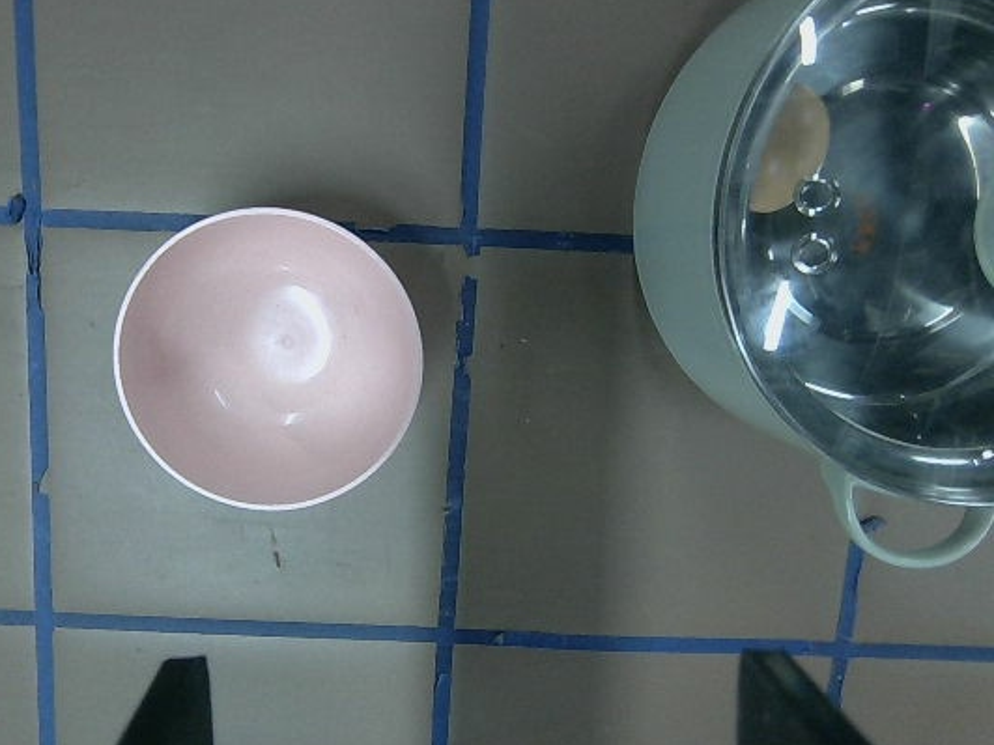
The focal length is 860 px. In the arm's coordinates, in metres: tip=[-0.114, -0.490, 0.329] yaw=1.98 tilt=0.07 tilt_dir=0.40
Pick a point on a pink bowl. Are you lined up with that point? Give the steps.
Pink bowl: at (269, 337)
Going straight down, the gripper lands at: (424, 363)
Offset right in the image ~ -0.084 m
Offset up in the image ~ 0.017 m
Image right, in the arm's axes = (cos(yaw), sin(yaw)) = (cos(1.98), sin(1.98)) = (-0.398, 0.917)
Image up, in the arm's axes = (-sin(yaw), cos(yaw)) = (-0.917, -0.398)
Move = offset right * image right + offset up * image up = -0.084 * (-0.398, 0.917) + 0.017 * (-0.917, -0.398) = (0.018, -0.084) m
New position = tip + move = (-0.114, -0.490) + (0.018, -0.084) = (-0.096, -0.574) m
Length of the move = sqrt(0.018**2 + (-0.084)**2) = 0.086 m
Lined up (within 0.02 m)? 0.086 >= 0.02, so no
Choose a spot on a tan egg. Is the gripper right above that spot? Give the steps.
Tan egg: at (796, 148)
Going straight down, the gripper lands at: (424, 363)
Offset right in the image ~ 0.170 m
Offset up in the image ~ 0.111 m
Image right, in the arm's axes = (cos(yaw), sin(yaw)) = (cos(1.98), sin(1.98)) = (-0.398, 0.917)
Image up, in the arm's axes = (-sin(yaw), cos(yaw)) = (-0.917, -0.398)
Move = offset right * image right + offset up * image up = 0.170 * (-0.398, 0.917) + 0.111 * (-0.917, -0.398) = (-0.169, 0.112) m
New position = tip + move = (-0.114, -0.490) + (-0.169, 0.112) = (-0.283, -0.378) m
Length of the move = sqrt((-0.169)**2 + 0.112**2) = 0.203 m
Lined up (within 0.02 m)? 0.203 >= 0.02, so no
